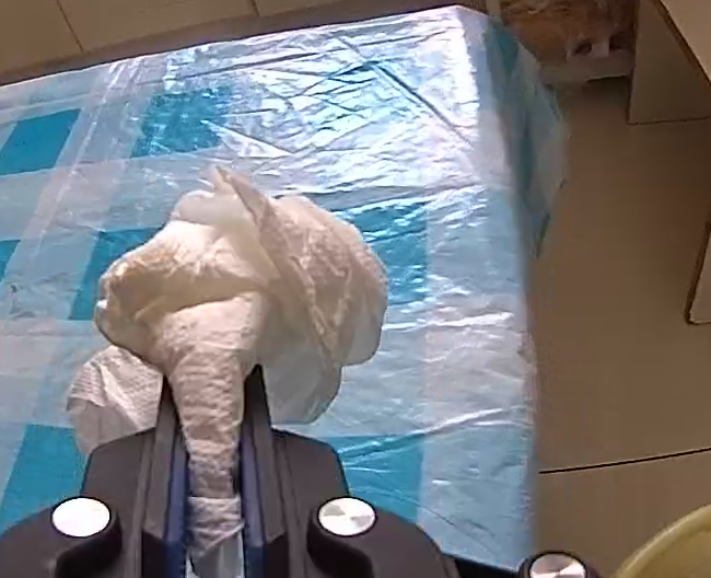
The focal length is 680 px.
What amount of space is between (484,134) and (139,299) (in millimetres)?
243

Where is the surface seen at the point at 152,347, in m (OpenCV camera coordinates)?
(-0.033, 0.010, 0.106)

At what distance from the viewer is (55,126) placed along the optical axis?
405mm

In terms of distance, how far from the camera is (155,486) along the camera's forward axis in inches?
3.10

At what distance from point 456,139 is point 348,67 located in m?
0.094

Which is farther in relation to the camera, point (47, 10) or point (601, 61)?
point (47, 10)

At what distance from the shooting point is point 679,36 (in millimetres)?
615

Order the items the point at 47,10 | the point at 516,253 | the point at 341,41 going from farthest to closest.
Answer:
the point at 47,10 → the point at 341,41 → the point at 516,253

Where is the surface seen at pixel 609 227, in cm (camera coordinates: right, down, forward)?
(32.6, -7.1, 81.1)

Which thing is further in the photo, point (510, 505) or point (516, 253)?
point (516, 253)

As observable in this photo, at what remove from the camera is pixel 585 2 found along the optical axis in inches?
33.78

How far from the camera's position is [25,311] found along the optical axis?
307mm

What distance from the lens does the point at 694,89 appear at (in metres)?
0.837

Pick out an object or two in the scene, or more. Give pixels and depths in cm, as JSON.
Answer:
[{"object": "crumpled white paper tissue", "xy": [246, 282], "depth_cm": 10.9}, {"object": "table", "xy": [19, 244], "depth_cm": 33.9}]

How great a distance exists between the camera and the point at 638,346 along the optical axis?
708mm

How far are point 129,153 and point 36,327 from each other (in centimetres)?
12.3

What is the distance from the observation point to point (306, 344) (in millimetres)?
119

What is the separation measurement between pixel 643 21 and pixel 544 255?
0.326 m
